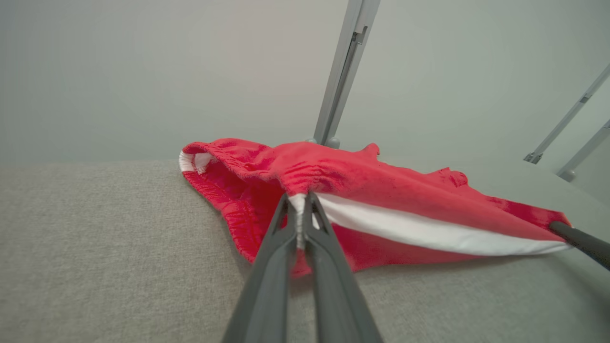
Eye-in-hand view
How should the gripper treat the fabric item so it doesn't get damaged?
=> Hold it firmly but gently, and avoid pulling it hard while the other end is held.
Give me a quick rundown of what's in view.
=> A red and white piece of fabric is bunched up on a grey textured surface, with dark gripper fingers at its near side and another dark tool at its right end. Behind it is a plain pale wall or panel with some metal posts.
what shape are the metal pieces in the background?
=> Long, straight and narrow
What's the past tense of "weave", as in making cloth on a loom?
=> Wove
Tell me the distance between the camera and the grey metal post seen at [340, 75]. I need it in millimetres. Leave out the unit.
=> 537
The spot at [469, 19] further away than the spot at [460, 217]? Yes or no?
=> yes
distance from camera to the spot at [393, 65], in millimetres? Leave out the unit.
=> 557
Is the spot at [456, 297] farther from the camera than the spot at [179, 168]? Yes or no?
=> no
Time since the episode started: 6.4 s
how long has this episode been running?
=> The episode has been running for 6.4 s.
